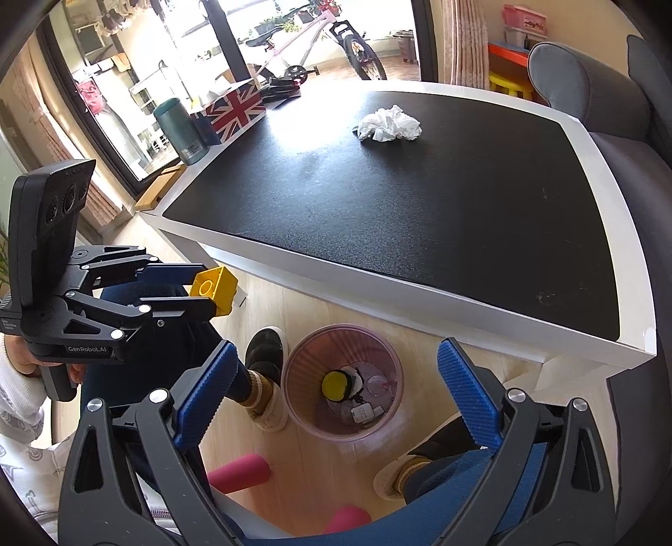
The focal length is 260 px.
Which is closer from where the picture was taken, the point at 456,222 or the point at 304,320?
the point at 456,222

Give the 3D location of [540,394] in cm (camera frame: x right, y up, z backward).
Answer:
(35.7, -21.2, -30.7)

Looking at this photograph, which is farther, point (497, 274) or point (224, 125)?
point (224, 125)

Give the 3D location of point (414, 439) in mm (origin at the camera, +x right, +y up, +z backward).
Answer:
(179, -380, -480)

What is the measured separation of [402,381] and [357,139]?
377 millimetres

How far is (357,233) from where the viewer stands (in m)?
0.245

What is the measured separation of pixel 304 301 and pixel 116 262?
0.610 meters

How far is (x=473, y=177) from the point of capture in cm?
25.4

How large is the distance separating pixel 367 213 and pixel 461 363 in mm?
194

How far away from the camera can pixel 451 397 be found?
0.510 m

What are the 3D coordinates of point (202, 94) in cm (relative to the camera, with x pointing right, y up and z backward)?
(-29.9, 40.1, -42.2)

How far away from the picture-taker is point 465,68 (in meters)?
0.887

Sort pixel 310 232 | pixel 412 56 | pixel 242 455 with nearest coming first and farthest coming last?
pixel 310 232
pixel 242 455
pixel 412 56

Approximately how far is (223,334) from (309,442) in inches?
16.66

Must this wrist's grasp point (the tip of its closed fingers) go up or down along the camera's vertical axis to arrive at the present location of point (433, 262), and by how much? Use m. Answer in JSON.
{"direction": "up", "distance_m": 0.045}

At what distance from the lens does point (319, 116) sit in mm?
429

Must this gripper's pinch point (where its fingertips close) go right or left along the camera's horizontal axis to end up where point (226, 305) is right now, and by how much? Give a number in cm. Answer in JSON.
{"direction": "left", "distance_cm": 7.7}

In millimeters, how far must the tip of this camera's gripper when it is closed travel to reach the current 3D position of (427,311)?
126

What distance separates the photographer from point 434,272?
204 mm

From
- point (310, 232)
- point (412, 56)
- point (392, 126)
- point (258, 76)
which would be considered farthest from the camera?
point (412, 56)

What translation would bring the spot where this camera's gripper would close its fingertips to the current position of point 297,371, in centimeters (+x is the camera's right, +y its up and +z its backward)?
(-7.2, -15.0, -33.1)

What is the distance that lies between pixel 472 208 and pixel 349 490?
0.612m

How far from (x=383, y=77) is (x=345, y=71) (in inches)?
28.99

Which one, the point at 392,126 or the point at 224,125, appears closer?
the point at 392,126

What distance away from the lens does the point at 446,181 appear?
259mm

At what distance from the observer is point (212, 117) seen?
426mm

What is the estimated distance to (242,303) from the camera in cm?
79.1
